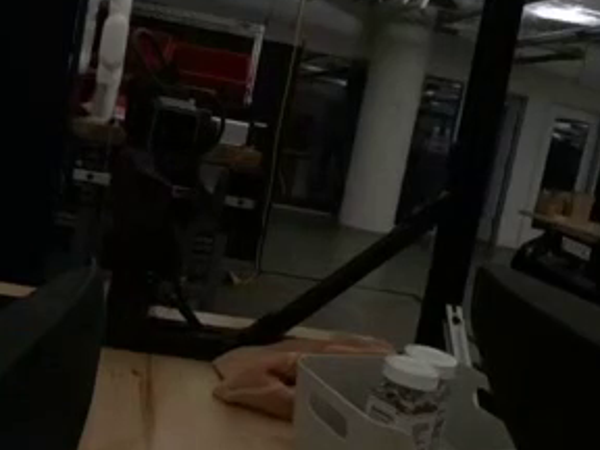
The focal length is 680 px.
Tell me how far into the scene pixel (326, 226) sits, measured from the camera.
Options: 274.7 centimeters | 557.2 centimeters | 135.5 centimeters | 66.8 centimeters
557.2 centimeters
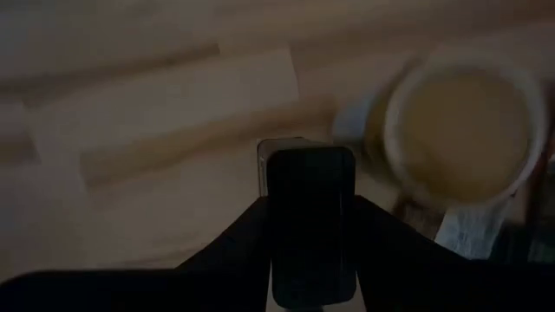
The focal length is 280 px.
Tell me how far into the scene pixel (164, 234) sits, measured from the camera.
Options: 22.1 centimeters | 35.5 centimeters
22.1 centimeters
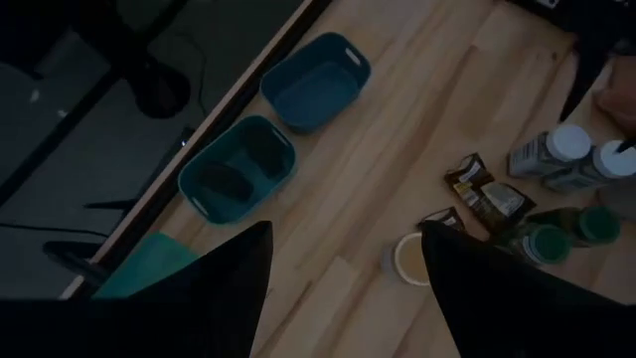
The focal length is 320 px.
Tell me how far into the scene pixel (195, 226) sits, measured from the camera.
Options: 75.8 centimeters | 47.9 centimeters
47.9 centimeters
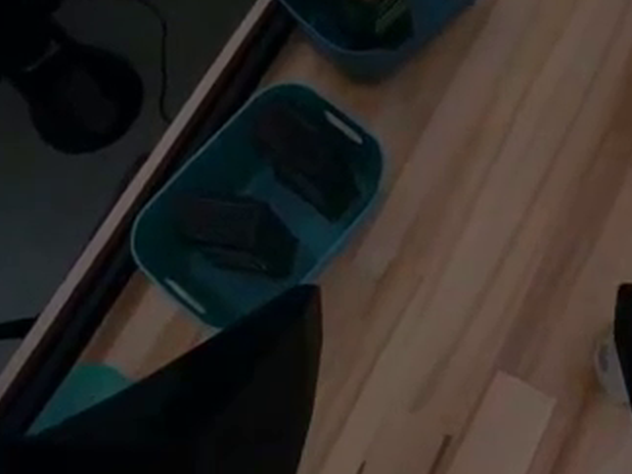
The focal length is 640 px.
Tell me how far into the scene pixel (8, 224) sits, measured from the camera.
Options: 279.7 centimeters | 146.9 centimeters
146.9 centimeters
